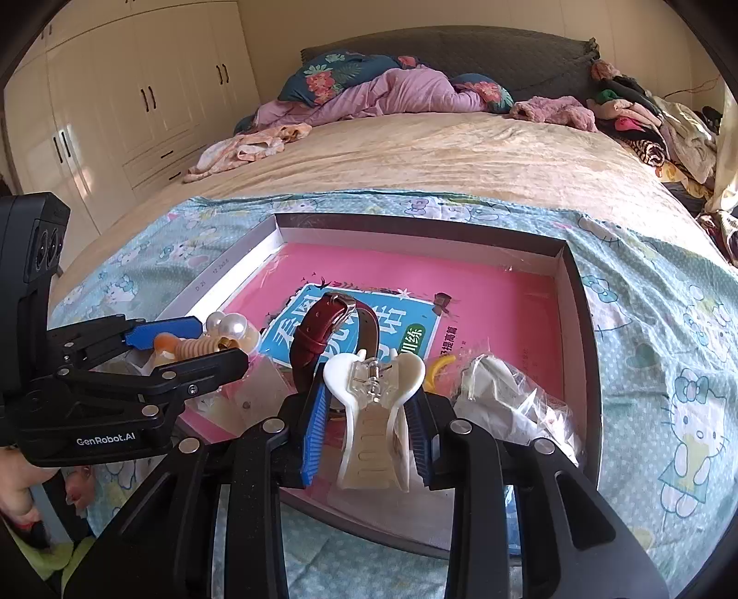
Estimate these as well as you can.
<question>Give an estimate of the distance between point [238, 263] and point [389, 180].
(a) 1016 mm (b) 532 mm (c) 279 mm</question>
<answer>c</answer>
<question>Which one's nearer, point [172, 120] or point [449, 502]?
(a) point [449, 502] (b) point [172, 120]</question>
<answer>a</answer>
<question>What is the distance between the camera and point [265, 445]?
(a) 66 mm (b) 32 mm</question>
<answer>a</answer>
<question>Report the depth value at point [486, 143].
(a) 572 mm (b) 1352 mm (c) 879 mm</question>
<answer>a</answer>
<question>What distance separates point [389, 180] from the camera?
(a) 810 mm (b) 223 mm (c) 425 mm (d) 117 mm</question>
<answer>c</answer>
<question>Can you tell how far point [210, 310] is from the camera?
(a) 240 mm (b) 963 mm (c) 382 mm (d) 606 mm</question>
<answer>a</answer>
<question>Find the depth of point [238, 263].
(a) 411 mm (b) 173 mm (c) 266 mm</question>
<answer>c</answer>
